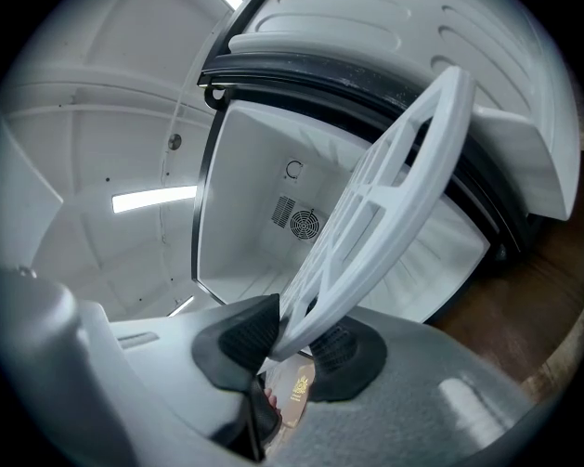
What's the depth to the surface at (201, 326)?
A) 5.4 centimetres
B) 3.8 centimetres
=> A
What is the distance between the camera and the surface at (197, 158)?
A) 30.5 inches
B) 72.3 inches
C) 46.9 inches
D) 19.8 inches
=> B
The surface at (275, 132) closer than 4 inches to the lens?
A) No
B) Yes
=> A
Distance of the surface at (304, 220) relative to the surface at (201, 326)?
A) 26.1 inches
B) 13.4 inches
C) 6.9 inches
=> B
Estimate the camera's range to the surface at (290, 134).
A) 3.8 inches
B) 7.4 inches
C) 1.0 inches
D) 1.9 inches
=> B
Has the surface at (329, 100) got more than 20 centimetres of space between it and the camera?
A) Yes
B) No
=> B
